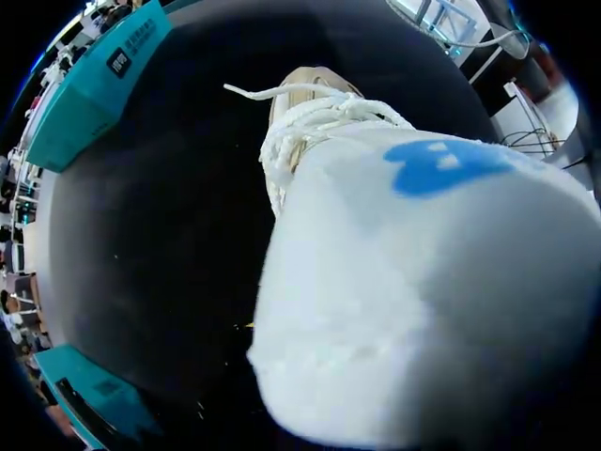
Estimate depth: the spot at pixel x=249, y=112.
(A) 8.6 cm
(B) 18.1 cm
B
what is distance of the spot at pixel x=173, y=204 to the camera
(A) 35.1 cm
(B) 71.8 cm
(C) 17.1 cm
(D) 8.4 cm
C
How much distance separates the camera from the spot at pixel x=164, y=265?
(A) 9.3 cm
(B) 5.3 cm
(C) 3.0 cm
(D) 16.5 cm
D
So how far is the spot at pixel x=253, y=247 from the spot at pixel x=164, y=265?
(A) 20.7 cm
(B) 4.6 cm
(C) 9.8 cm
C
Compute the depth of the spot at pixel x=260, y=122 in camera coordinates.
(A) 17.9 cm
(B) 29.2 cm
A
